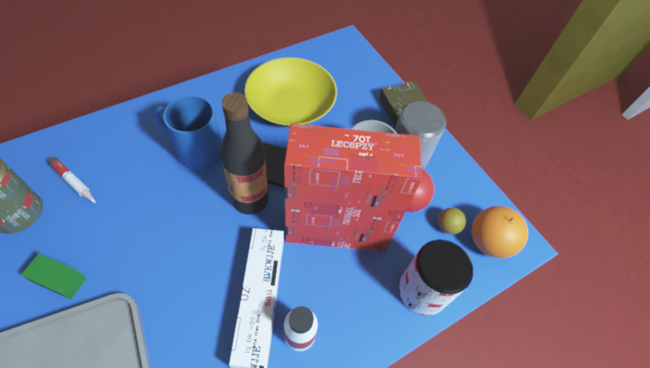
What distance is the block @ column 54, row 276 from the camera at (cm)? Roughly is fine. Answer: Estimated at 58 centimeters.
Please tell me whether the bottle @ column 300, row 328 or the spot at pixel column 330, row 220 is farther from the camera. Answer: That's the spot at pixel column 330, row 220.
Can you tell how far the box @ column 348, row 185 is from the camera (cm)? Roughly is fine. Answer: Maybe 50 centimeters.
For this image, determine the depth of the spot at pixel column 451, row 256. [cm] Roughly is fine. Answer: 54 centimeters from the camera.
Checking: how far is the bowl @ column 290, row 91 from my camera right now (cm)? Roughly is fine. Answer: The depth is 82 centimeters.
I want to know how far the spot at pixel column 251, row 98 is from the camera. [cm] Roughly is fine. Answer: Its depth is about 77 centimeters.
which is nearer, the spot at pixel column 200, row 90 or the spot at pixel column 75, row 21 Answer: The spot at pixel column 200, row 90, I think.
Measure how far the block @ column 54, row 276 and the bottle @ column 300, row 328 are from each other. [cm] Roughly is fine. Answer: Straight line: 35 centimeters.
